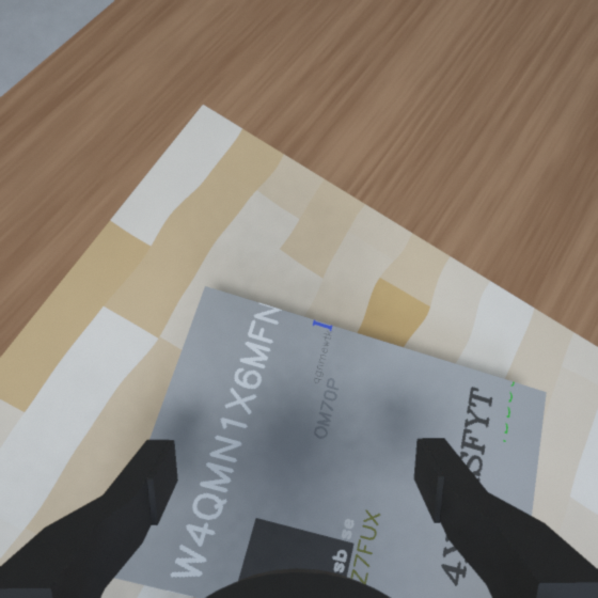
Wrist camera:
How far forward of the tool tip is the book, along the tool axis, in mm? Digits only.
37
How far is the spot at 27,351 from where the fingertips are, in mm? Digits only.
155
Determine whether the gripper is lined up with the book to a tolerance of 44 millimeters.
Yes.
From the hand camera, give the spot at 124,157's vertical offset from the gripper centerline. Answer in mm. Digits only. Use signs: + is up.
124
